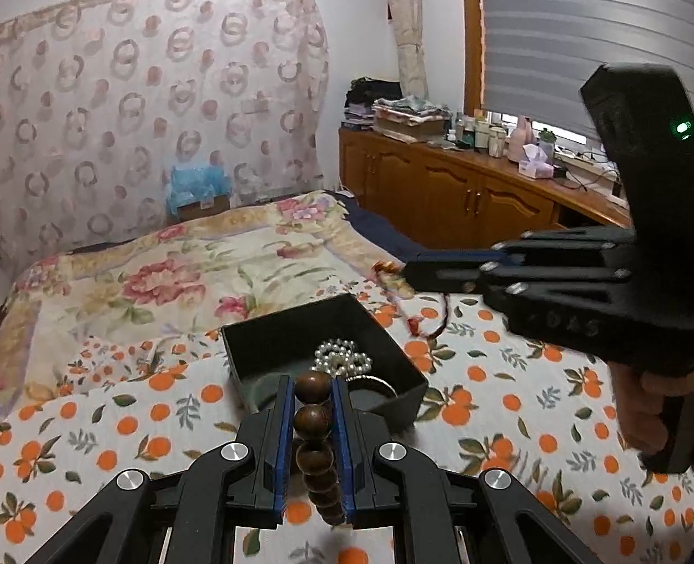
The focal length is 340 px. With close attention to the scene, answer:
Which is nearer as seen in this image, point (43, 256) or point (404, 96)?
point (43, 256)

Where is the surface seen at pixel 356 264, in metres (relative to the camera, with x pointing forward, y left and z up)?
(1.061, -0.029, 0.054)

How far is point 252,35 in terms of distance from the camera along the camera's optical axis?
1564 mm

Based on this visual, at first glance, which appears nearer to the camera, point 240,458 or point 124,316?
point 240,458

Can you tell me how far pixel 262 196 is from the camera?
2072 millimetres

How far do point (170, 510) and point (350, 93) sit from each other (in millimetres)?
2371

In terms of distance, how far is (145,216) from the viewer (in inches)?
68.79

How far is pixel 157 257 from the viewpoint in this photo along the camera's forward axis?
42.48 inches

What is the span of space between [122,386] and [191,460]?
117 millimetres

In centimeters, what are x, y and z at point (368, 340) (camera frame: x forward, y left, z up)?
(31.3, -2.0, -5.3)

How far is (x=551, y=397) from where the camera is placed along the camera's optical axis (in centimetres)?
29.4

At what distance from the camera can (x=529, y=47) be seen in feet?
4.233

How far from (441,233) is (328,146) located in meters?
1.036

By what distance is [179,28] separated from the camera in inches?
52.39

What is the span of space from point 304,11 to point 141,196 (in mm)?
1521

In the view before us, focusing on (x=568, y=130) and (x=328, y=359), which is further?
(x=568, y=130)

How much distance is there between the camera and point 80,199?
1453 millimetres
